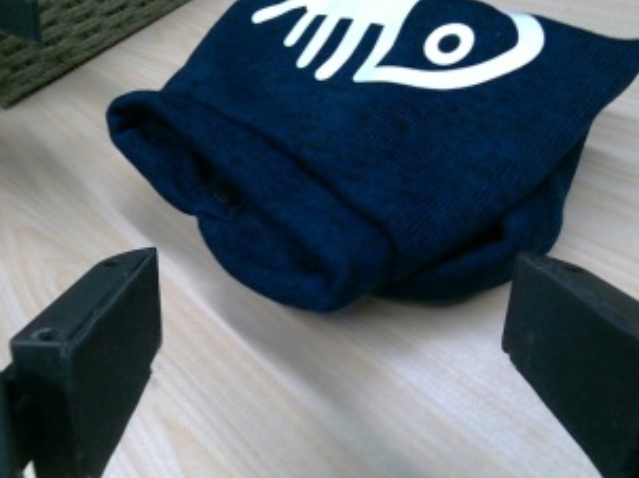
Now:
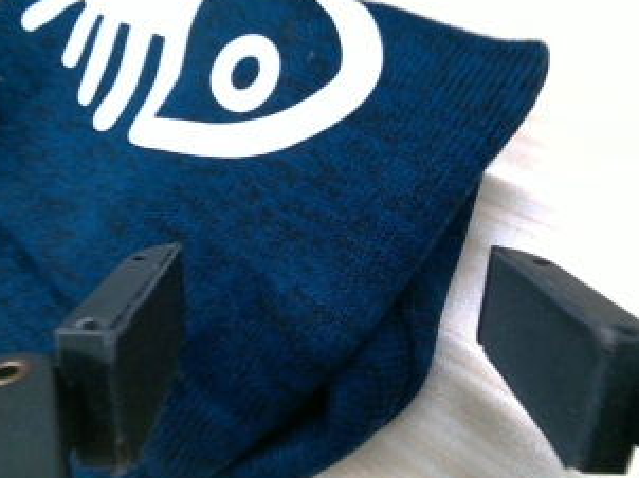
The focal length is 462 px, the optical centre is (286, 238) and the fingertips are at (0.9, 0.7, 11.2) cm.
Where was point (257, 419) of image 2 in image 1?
[464, 225]
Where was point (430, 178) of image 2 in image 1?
[580, 97]
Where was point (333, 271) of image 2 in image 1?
[516, 143]
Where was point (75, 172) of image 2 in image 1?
[301, 102]
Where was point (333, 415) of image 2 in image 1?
[510, 234]
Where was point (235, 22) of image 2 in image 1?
[442, 16]
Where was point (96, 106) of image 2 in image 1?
[314, 67]
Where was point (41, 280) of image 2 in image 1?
[287, 155]
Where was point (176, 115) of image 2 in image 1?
[396, 64]
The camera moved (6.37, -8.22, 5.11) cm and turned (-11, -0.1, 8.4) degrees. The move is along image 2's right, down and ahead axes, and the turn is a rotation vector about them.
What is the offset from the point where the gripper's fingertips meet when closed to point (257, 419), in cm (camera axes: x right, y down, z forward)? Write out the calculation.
Match in image 1: (464, 225)
Lens distortion: small
Corrected for the turn = (464, 225) rotated by (11, 0.1, -8.4) degrees = (460, 108)
Disparity in y = 108 - 419 = -311 px
Pixels from centre = 108 - 238 = -130 px
Depth = (focal length × move down - pixels from centre × move ahead) / disparity = (462 × (-8.22) - (-130) × 5.11) / (-311) = (-3797.64 - (-664.3)) / (-311) = -3133.34 / (-311) = 10.1 cm
Right of the camera = (x - centre x) × depth / focal length = (257 - 286) × 10.1 / 462 = -0.6 cm
Down from the camera = (y - centre y) × depth / focal length = (419 - 238) × 10.1 / 462 = 4.0 cm
Offset = (right, down, depth) - fingertips = (-0.6, 4.0, 10.1) - (0.9, 0.7, 11.2) = (-1.5, 3.3, -1.1) cm
Would closing now pinch that exact spot? no
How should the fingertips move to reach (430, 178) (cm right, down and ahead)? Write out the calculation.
Match in image 1: (580, 97)
Lens distortion: small
Corrected for the turn = (580, 97) rotated by (11, 0.1, -8.4) degrees = (576, -55)
Disparity in y = -55 - 178 = -233 px
Pixels from centre = -55 - 238 = -293 px
Depth = (focal length × move down - pixels from centre × move ahead) / disparity = (462 × (-8.22) - (-293) × 5.11) / (-233) = (-3797.64 - (-1497.23)) / (-233) = -2300.41 / (-233) = 9.9 cm
Right of the camera = (x - centre x) × depth / focal length = (430 - 286) × 9.9 / 462 = 3.1 cm
Down from the camera = (y - centre y) × depth / focal length = (178 - 238) × 9.9 / 462 = -1.3 cm
Offset = (right, down, depth) - fingertips = (3.1, -1.3, 9.9) - (0.9, 0.7, 11.2) = (2.2, -2.0, -1.3) cm
Would closing now pinch that exact spot? no
